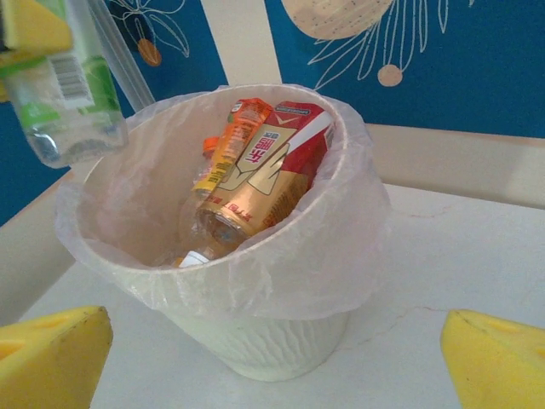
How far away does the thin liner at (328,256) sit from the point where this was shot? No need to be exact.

Approximately 23 centimeters.

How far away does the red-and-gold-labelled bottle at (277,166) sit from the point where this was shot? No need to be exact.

Approximately 26 centimeters.

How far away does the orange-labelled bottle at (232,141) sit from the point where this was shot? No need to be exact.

Approximately 34 centimeters.

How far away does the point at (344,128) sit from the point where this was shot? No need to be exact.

Approximately 29 centimeters.

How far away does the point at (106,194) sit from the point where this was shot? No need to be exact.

Approximately 34 centimeters.

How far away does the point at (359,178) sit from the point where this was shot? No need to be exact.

Approximately 24 centimeters.

